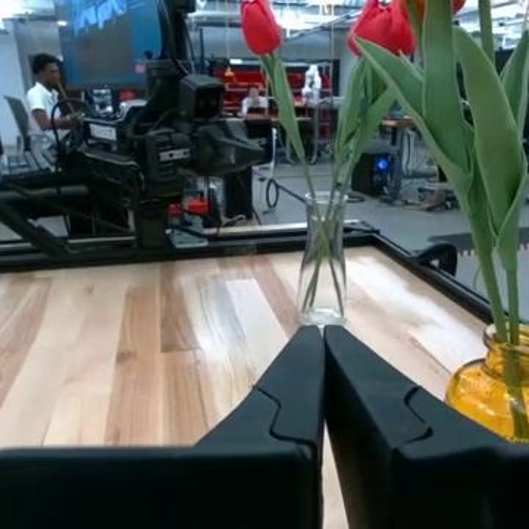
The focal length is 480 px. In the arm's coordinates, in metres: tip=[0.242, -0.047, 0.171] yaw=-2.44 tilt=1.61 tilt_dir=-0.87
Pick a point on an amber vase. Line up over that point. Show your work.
Amber vase: at (512, 394)
Where the gripper would land: below the picture
Offset right in the picture ≈ 0.108 m
Offset up in the picture ≈ 0.108 m
Picture right, in the arm's axes = (cos(yaw), sin(yaw)) = (cos(-2.44), sin(-2.44)) = (-0.764, -0.645)
Picture up, in the arm's axes = (-sin(yaw), cos(yaw)) = (0.645, -0.764)
Move = offset right · picture right + offset up · picture up = 0.108 · (-0.764, -0.645) + 0.108 · (0.645, -0.764) = (-0.013, -0.152) m
New position = tip + move = (0.242, -0.047) + (-0.013, -0.152) = (0.229, -0.199) m
Distance to move = √((-0.013)² + (-0.152)²) = 0.153 m
Lined up before moving (within 0.02 m)? 0.153 ≥ 0.02, so no
